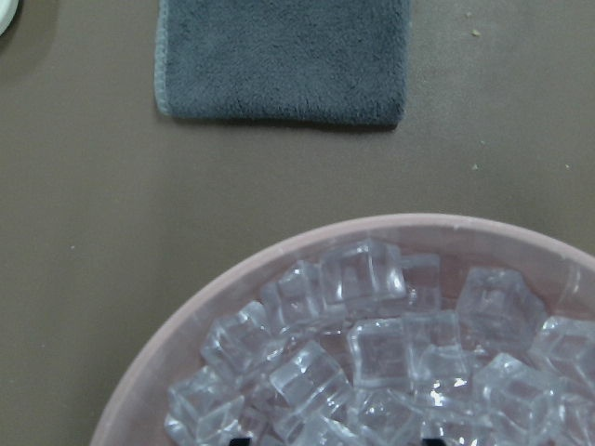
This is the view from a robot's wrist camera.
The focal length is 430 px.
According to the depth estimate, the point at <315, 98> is 21.0 cm from the camera.
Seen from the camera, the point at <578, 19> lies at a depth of 22.1 cm.
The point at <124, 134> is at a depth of 22.4 cm.
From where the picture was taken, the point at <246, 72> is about 21.1 cm away.
